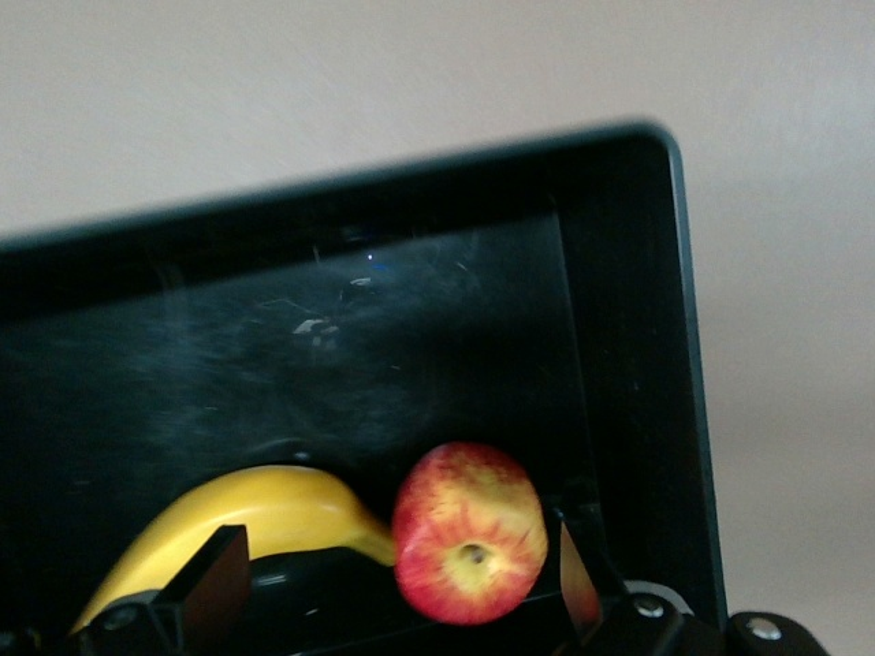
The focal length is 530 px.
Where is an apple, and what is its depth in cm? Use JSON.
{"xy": [469, 533], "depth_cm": 22.1}
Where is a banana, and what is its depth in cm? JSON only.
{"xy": [293, 509], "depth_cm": 24.1}
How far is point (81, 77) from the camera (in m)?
0.235
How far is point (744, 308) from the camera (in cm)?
28.6
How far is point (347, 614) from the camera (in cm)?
29.0
